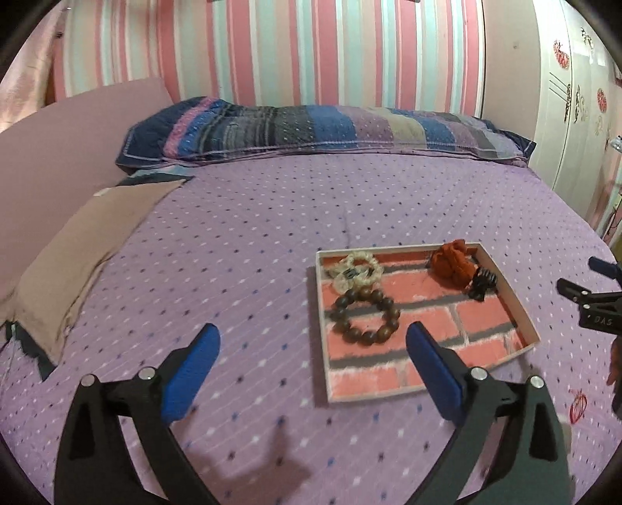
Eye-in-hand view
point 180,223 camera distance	53.9 cm
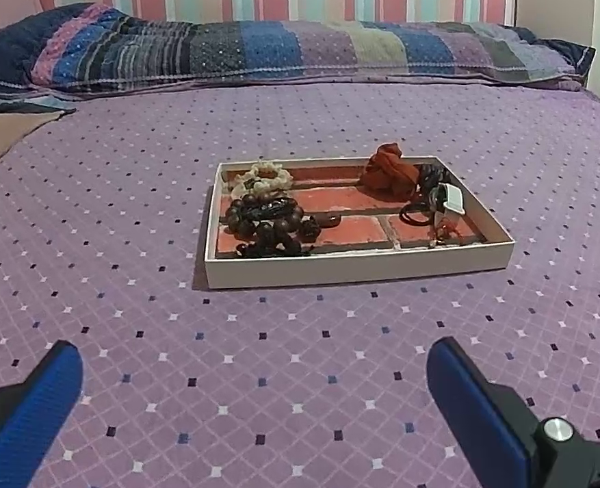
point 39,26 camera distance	114.4 cm
